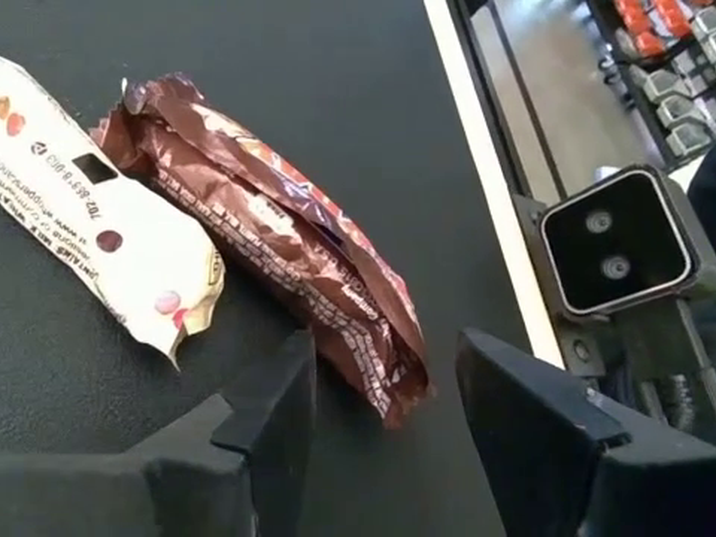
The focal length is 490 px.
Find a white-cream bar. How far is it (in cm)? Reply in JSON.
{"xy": [52, 166], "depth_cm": 8.8}
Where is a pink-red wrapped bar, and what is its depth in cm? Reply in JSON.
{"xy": [291, 224], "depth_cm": 10.1}
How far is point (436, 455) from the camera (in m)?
0.117
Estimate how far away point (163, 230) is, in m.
0.093
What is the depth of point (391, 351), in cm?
10.3
